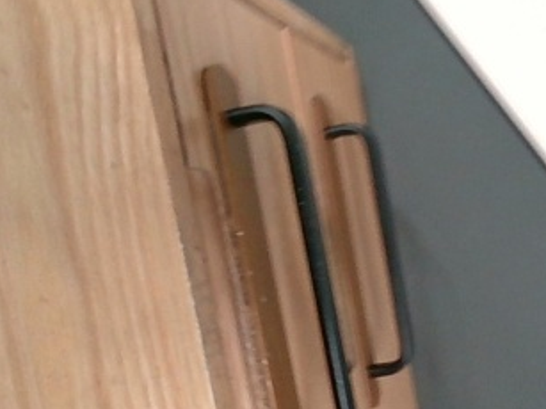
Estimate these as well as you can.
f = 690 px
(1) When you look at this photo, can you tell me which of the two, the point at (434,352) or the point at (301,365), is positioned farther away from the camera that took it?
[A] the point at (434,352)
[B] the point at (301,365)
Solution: [A] the point at (434,352)
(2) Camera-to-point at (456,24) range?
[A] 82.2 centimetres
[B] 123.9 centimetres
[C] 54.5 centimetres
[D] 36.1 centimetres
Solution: [C] 54.5 centimetres
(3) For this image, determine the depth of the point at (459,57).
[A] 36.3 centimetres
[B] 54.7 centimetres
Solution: [B] 54.7 centimetres
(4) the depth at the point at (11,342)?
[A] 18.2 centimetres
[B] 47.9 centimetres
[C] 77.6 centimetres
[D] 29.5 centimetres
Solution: [D] 29.5 centimetres
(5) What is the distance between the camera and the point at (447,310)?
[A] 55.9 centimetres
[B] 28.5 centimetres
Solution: [A] 55.9 centimetres
